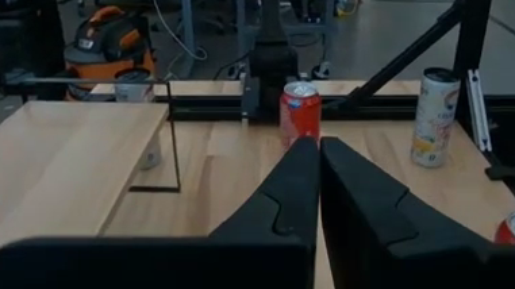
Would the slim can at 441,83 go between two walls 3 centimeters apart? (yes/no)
no
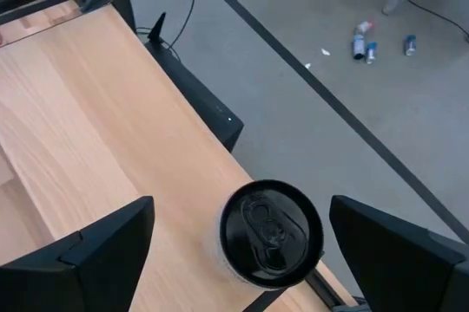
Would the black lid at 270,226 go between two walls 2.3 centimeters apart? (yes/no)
no
